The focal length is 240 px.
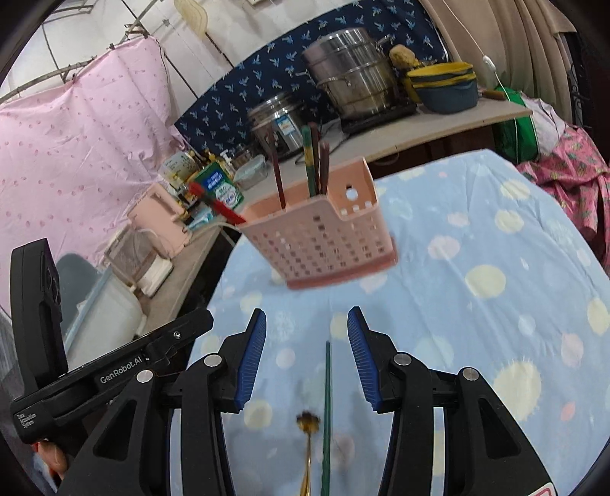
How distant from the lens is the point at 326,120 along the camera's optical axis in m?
1.07

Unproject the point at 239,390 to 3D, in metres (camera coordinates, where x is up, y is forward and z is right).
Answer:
(-0.044, 0.067, -0.022)

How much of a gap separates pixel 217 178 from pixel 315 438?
2.583 ft

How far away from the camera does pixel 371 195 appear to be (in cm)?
30.5

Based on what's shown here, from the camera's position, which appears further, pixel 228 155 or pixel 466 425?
pixel 228 155

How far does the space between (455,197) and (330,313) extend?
0.29 metres

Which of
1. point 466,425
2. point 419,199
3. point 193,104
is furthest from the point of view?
point 193,104

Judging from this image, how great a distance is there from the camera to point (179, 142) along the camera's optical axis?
1.13 metres

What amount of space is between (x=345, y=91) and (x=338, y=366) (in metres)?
0.77

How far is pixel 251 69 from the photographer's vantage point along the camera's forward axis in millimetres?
855

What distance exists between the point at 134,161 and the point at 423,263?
4.009 ft

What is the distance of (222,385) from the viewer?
6.6 centimetres

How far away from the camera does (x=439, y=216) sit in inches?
13.29

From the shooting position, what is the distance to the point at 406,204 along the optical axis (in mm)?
398

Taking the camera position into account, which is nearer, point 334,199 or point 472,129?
point 334,199

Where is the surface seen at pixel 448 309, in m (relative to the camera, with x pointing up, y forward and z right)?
(-0.061, 0.233, 0.163)

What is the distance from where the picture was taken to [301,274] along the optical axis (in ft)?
1.19

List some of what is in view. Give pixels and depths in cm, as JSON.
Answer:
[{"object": "steel steamer pot", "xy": [354, 76], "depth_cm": 57.9}]
